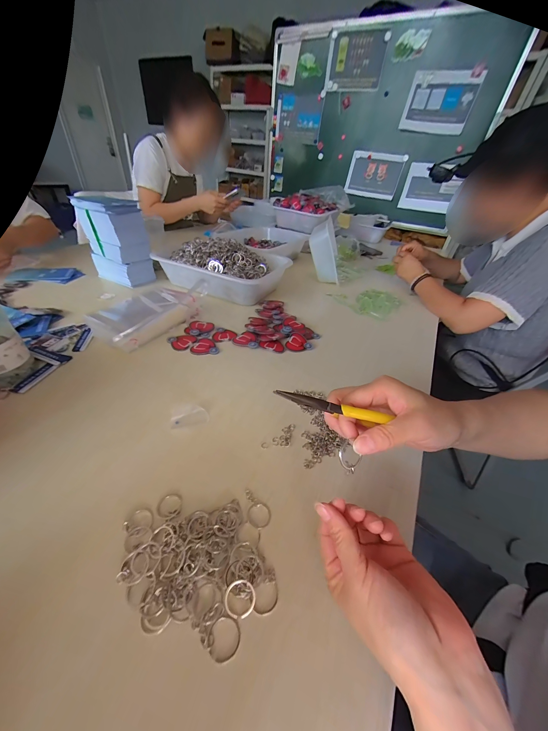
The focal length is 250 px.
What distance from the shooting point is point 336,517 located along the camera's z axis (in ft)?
0.656

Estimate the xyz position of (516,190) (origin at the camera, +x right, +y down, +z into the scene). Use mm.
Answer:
(676, -489, 694)

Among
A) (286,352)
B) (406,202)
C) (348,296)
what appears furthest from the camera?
(406,202)

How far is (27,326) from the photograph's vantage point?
18.78 inches

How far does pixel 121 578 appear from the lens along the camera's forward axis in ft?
0.685

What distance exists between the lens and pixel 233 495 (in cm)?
27.2

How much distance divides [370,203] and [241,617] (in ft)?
5.744

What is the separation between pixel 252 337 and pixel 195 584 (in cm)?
37.8

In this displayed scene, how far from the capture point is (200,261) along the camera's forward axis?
605 millimetres

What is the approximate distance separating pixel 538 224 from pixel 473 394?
17.83 inches

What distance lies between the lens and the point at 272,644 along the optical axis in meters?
0.193

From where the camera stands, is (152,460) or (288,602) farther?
(152,460)

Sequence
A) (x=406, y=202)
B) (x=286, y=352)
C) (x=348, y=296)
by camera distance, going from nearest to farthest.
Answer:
(x=286, y=352), (x=348, y=296), (x=406, y=202)

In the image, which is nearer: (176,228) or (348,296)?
(348,296)

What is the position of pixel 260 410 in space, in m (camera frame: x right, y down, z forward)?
(-0.020, 0.067, 0.368)

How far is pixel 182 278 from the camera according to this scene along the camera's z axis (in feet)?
2.155

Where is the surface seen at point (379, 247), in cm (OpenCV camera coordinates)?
(54.3, -61.1, 128.2)

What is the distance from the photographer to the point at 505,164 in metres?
0.602

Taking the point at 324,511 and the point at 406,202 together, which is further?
the point at 406,202

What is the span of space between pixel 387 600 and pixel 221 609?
13.2cm

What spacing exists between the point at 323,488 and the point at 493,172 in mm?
851

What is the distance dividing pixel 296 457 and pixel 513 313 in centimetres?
64.8

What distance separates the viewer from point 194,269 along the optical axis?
588 millimetres
